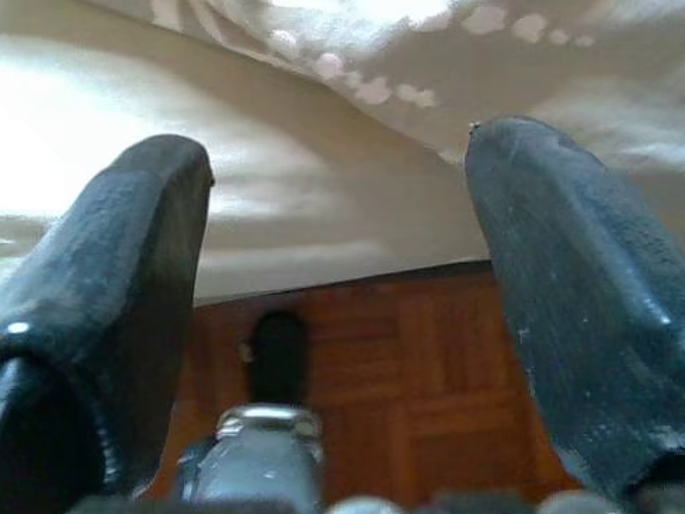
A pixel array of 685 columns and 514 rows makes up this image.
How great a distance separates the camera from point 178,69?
24.6 centimetres

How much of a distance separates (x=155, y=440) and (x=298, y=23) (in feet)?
0.424

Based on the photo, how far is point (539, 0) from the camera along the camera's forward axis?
0.444 feet

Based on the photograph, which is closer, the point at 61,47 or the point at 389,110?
the point at 389,110

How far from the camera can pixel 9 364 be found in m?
0.056

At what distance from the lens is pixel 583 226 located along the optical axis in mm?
64

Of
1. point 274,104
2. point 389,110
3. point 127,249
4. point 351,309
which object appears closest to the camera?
point 127,249

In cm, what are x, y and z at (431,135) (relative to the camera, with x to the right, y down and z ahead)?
(2.9, -4.0, 18.4)

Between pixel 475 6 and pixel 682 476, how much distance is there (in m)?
0.120

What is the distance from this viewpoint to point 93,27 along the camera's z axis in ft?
0.805

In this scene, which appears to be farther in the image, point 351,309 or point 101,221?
point 351,309

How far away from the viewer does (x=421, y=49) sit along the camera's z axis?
0.152 meters

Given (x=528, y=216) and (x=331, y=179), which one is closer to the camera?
(x=528, y=216)

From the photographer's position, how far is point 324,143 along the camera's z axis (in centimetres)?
24.7

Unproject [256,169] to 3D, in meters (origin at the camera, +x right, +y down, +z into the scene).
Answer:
(-0.039, -0.039, 0.249)

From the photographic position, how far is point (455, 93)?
0.531 ft

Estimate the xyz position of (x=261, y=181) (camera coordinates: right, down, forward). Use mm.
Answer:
(-36, -34, 250)

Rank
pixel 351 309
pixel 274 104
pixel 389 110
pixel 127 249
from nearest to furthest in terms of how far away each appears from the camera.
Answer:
pixel 127 249
pixel 389 110
pixel 274 104
pixel 351 309

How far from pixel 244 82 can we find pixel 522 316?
0.198 meters

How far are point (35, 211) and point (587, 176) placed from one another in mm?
249

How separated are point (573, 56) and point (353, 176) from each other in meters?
0.122

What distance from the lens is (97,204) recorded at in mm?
66

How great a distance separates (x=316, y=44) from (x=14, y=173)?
0.166 m
